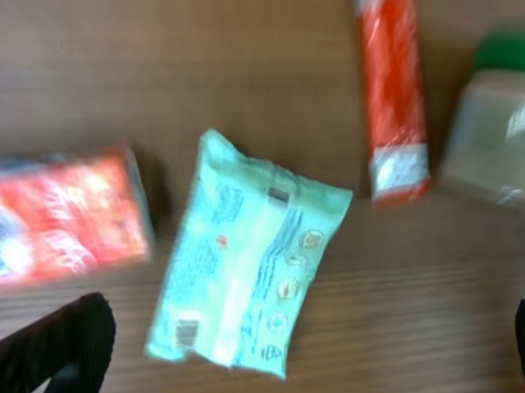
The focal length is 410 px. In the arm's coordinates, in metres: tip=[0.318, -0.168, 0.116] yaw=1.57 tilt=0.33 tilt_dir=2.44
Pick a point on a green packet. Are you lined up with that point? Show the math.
Green packet: at (264, 214)
Going straight down, the gripper lands at: (269, 202)
Offset right in the picture ≈ -0.003 m
Offset up in the picture ≈ -0.006 m
Picture right, in the arm's axes = (cos(yaw), sin(yaw)) = (cos(1.57), sin(1.57)) = (0.001, 1.000)
Picture up, in the arm's axes = (-sin(yaw), cos(yaw)) = (-1.000, 0.001)
Move = offset right · picture right + offset up · picture up = -0.003 · (0.001, 1.000) + (-0.006) · (-1.000, 0.001) = (0.006, -0.003) m
New position = tip + move = (0.318, -0.168) + (0.006, -0.003) = (0.324, -0.171) m
Length of the move = √(0.006² + (-0.003)²) = 0.007 m
Lined up (within 0.02 m)? 0.007 < 0.02, so yes
